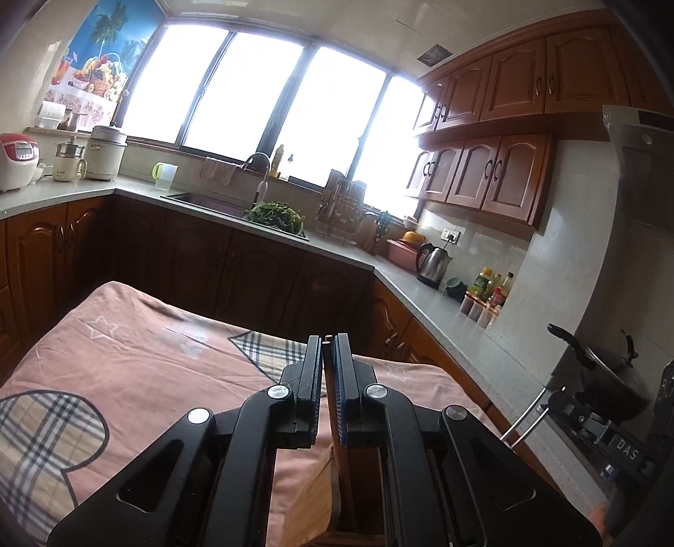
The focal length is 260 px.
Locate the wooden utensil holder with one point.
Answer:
(324, 505)

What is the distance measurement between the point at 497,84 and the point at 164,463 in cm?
153.0

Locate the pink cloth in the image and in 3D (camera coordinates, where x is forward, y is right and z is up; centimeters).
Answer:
(148,362), at (29.0, -24.8, -12.1)

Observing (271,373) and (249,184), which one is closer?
(271,373)

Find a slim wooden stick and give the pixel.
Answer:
[340,459]

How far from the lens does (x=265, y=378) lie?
37.1 cm

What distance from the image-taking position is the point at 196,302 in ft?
4.040

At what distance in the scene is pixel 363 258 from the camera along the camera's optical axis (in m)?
1.418

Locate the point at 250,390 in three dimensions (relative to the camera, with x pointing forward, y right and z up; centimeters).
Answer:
(33.6, -10.5, -16.3)

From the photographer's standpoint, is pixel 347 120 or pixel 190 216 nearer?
pixel 190 216

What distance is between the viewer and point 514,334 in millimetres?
742

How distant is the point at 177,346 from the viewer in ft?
1.147

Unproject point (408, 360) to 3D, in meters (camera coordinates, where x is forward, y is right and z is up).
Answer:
(0.836, 0.293, -0.294)

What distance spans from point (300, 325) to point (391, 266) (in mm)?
629

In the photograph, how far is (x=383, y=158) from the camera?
188.3 cm

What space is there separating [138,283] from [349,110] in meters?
1.872

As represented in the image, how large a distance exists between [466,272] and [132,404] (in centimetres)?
155.9

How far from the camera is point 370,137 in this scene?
1.814 meters

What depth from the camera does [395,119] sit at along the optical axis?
5.867ft

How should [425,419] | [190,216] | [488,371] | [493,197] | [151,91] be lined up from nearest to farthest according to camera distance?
[425,419] < [488,371] < [493,197] < [190,216] < [151,91]
